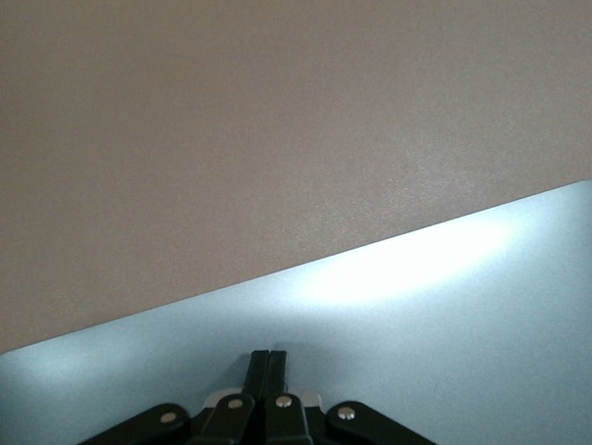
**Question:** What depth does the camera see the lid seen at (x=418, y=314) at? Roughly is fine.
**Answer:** ~7 inches

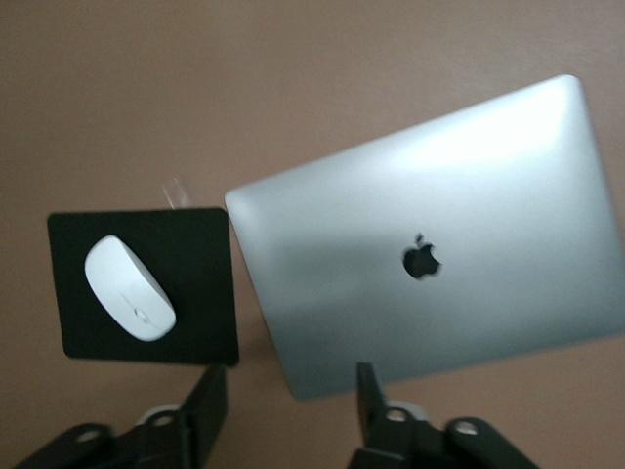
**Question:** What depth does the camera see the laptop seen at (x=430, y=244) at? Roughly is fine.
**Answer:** ~13 inches

